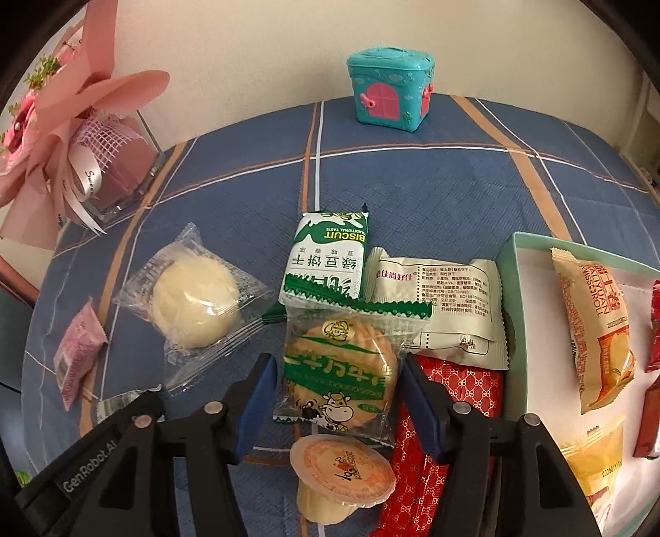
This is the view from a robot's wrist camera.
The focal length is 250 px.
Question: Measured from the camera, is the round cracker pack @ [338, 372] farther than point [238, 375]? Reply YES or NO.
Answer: NO

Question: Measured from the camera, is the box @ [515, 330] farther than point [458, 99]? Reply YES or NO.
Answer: NO

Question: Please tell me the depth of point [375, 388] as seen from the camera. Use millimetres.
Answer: Its depth is about 94 mm.

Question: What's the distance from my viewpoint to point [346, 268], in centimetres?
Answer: Approximately 12.5 cm.

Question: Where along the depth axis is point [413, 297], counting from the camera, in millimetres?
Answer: Roughly 120 mm from the viewpoint.

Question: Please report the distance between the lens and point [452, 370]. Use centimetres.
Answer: It's about 11.1 cm away.

